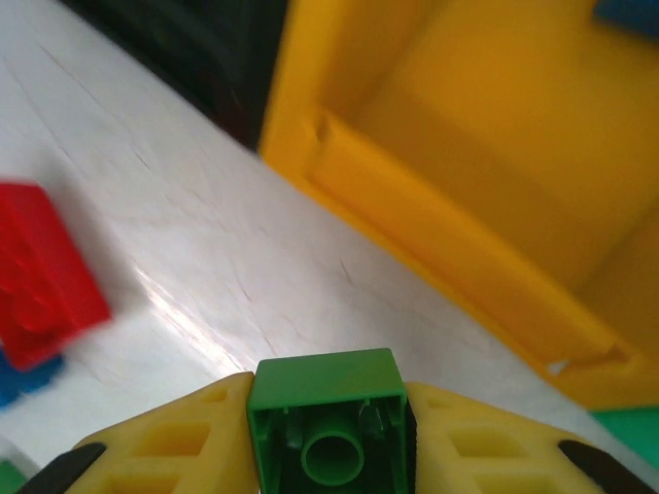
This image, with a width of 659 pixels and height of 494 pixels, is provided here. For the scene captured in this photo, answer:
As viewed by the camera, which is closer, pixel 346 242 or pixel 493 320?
pixel 493 320

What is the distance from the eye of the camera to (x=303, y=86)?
0.301 feet

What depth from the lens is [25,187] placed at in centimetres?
15.2

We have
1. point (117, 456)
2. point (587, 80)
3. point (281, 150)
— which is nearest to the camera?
point (117, 456)

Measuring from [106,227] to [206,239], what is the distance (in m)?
0.04

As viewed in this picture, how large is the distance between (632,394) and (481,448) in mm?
56

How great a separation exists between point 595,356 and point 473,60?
99 millimetres

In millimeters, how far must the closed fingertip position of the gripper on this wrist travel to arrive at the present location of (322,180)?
57

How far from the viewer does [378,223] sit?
0.370ft

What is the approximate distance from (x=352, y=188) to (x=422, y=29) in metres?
0.07

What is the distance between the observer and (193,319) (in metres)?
0.16

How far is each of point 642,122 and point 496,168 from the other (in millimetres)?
48

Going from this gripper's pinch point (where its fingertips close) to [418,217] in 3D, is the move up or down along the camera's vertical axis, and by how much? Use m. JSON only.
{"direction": "up", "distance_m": 0.043}

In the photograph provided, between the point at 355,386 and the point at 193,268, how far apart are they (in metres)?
0.10

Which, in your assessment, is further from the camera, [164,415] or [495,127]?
[495,127]

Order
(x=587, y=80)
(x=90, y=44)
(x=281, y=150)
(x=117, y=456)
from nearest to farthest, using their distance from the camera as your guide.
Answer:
(x=117, y=456) < (x=281, y=150) < (x=587, y=80) < (x=90, y=44)

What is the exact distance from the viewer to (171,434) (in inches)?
2.76

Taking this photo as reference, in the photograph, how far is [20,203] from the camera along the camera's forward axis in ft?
0.48

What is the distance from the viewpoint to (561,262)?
13.8 cm

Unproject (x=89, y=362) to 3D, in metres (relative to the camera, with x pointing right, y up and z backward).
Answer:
(-0.099, -0.048, -0.169)

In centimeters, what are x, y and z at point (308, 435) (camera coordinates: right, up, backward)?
(-0.3, -3.8, -8.1)

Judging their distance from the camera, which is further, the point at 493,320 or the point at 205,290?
the point at 205,290

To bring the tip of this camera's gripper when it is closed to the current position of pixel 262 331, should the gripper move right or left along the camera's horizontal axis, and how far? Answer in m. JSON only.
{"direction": "left", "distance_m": 0.026}

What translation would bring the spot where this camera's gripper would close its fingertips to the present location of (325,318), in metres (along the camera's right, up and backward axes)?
(-0.001, 0.008, -0.062)

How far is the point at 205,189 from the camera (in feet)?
0.51

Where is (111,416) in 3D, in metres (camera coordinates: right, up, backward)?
(-0.090, -0.071, -0.169)

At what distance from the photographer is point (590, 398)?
0.11m
